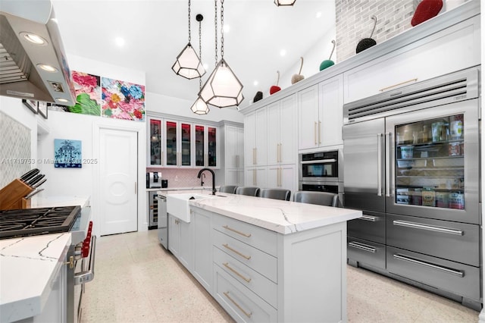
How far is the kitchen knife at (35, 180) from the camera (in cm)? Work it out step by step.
Edge pixels: (30, 186), (45, 174)
Real span parallel to the image plane ~ 13.3 cm
Span in pixels = sqrt((45 - 30)**2 + (186 - 174)**2) = 19 px
Focal length ~ 220 px
Depth = focal length * real span / span in pixels = 220 * 13.3 / 19 = 154.0 cm
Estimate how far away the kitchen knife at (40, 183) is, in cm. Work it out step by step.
Edge pixels: (32, 187), (46, 178)
Real span parallel to the image plane ~ 12.4 cm
Span in pixels = sqrt((46 - 32)**2 + (187 - 178)**2) = 17 px
Depth = focal length * real span / span in pixels = 220 * 12.4 / 17 = 160.5 cm
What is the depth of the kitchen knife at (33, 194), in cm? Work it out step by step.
Edge pixels: (25, 198), (42, 188)
Real span parallel to the image plane ~ 14.0 cm
Span in pixels = sqrt((42 - 25)**2 + (198 - 188)**2) = 20 px
Depth = focal length * real span / span in pixels = 220 * 14.0 / 20 = 154.0 cm
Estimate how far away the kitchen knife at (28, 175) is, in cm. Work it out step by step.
Edge pixels: (20, 180), (39, 169)
Real span parallel to the image plane ~ 15.4 cm
Span in pixels = sqrt((39 - 20)**2 + (180 - 169)**2) = 22 px
Depth = focal length * real span / span in pixels = 220 * 15.4 / 22 = 154.0 cm
